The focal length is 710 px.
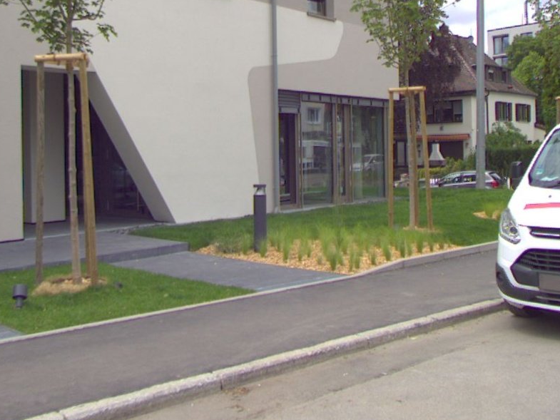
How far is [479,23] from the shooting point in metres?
23.9

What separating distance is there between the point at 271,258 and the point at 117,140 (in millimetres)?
4474

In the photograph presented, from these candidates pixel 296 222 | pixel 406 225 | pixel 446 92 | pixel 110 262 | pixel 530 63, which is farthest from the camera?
pixel 530 63

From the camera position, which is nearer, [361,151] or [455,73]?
[361,151]

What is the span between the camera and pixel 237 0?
568 inches

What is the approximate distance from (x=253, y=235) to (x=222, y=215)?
8.57ft

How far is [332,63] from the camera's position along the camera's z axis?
56.6ft

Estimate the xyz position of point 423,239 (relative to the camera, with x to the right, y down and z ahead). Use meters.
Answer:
(2.04, 0.39, 10.42)

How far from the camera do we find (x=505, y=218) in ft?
22.7

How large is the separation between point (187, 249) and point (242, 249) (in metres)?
0.81

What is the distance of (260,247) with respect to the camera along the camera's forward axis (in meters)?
10.2

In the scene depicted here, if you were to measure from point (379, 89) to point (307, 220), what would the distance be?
724 cm

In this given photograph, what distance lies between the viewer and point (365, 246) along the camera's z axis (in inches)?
397

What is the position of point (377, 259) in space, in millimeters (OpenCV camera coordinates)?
(1263, 624, 9553)

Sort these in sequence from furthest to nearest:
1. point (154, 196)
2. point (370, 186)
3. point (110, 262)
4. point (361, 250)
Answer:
point (370, 186) > point (154, 196) > point (361, 250) > point (110, 262)

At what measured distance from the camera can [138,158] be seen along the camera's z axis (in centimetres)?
1276

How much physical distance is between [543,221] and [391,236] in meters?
4.52

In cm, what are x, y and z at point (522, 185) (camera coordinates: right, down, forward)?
(231, -24, 701)

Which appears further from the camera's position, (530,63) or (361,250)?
(530,63)

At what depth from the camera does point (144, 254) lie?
10004mm

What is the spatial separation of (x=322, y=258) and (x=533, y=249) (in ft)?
11.8

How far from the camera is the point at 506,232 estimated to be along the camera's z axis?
6785mm

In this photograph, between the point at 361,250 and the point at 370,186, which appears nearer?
the point at 361,250
